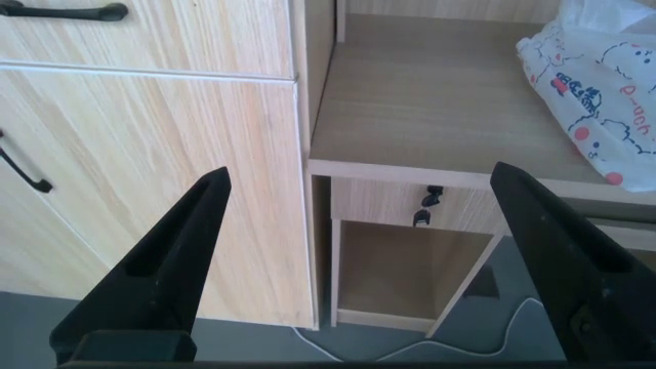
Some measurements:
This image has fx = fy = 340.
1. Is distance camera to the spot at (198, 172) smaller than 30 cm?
no
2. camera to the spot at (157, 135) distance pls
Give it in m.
Close to 0.436 m.
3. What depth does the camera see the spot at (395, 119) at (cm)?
Depth: 49.6 cm.
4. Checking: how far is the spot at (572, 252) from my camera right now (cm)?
Depth: 8.4 cm.
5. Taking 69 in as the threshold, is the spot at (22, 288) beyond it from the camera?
no
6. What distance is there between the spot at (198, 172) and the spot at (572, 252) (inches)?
About 18.5 in apart.
